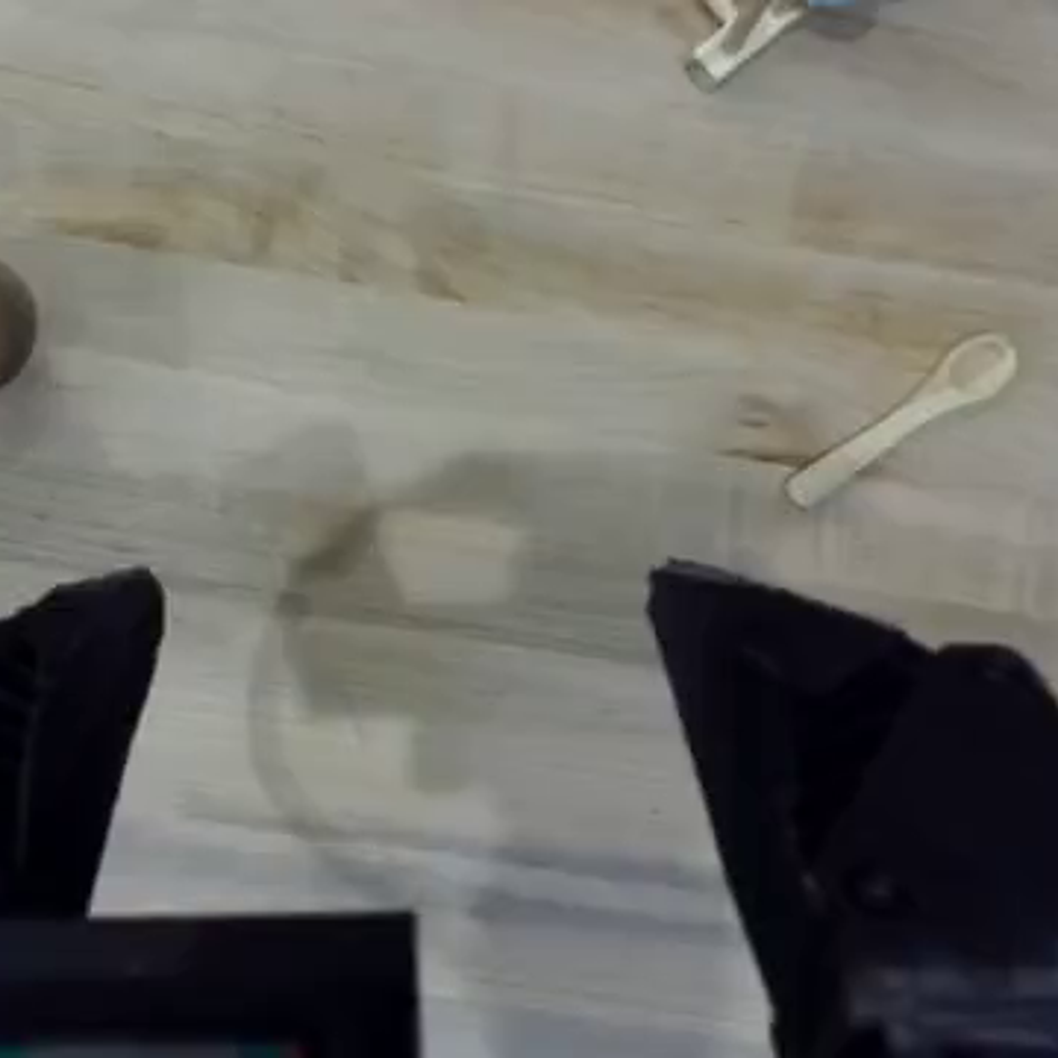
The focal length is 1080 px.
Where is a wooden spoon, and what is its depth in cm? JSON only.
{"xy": [977, 368], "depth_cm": 44.4}
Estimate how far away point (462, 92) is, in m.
0.44
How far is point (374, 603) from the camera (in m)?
0.44
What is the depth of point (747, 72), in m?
0.45
